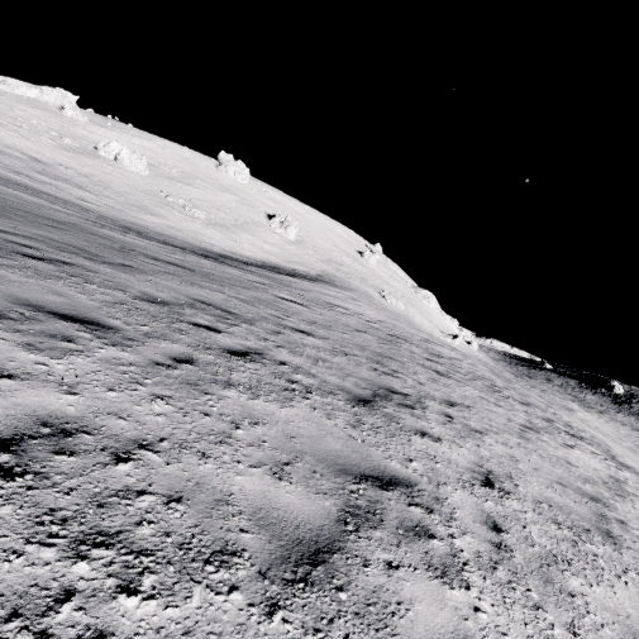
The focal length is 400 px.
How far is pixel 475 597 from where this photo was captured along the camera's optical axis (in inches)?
127

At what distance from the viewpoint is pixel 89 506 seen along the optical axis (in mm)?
2460

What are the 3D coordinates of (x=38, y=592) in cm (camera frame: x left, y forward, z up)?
(125, 189, -121)

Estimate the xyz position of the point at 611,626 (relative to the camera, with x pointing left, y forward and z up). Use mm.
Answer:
(-2656, 3808, -2781)

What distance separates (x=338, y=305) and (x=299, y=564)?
19592mm

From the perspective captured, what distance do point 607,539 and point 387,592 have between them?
5.10 m

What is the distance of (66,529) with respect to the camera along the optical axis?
88.8 inches

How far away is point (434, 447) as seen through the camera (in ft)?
20.4

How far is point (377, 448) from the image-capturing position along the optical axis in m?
5.18

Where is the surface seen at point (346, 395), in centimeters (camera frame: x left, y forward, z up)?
(-45, 679, -125)

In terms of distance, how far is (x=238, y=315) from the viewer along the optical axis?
9249mm

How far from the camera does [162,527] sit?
2.55 metres

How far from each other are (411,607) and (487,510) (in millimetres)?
2554

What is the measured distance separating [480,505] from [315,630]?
3.32 meters

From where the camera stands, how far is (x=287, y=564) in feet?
8.85

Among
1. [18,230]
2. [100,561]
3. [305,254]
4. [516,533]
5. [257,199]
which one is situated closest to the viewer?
[100,561]

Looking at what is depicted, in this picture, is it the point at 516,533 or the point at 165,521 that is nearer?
the point at 165,521

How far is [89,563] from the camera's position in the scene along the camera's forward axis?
2127 mm

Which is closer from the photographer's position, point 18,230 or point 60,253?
point 60,253

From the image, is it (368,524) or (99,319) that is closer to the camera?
(368,524)

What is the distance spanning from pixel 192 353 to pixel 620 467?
1581 cm

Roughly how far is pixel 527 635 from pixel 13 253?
8384 millimetres

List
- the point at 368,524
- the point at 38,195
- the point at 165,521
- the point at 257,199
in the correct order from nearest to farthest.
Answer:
the point at 165,521 → the point at 368,524 → the point at 38,195 → the point at 257,199
